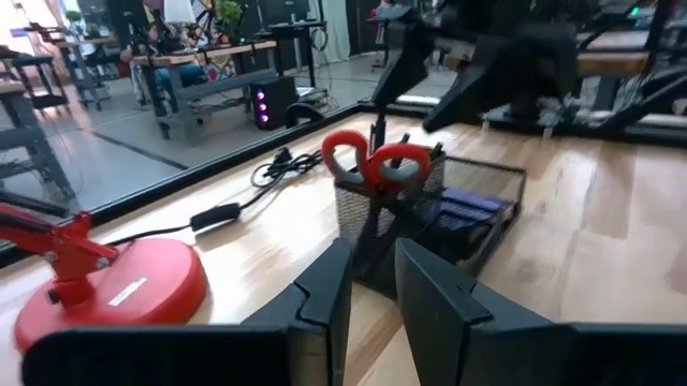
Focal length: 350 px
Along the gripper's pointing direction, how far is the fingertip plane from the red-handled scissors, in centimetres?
14.6
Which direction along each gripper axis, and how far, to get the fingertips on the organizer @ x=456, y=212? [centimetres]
right 10.0, down 7.9 and forward 22.5
